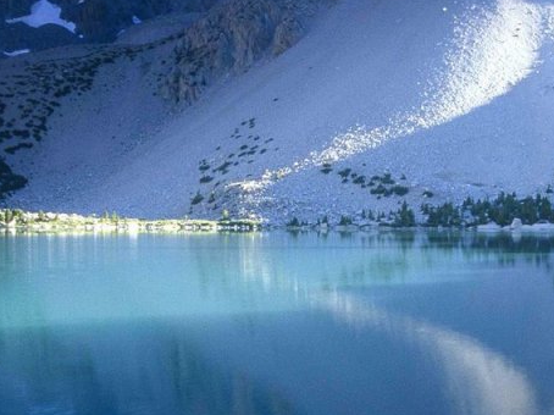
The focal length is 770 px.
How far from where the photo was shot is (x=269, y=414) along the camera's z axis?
11.3 m

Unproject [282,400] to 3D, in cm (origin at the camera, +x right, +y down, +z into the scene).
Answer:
(11, 299, 1197)

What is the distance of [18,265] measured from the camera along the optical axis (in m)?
34.9

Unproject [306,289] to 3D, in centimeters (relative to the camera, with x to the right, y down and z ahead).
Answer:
(104, 274, 2562)

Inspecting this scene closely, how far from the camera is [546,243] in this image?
1842 inches

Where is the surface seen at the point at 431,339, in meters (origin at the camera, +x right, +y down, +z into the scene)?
(3.37, 2.88, 16.51)

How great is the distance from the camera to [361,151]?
256ft

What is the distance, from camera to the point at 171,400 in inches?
479

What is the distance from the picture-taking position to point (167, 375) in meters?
13.8

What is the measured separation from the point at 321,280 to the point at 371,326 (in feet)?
32.3

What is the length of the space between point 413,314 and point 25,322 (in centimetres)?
973

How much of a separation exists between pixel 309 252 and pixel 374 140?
129 feet

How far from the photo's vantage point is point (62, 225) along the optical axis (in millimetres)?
71886

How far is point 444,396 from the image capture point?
11.9 m

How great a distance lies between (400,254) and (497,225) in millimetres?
26471

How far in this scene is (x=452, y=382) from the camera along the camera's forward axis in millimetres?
12803
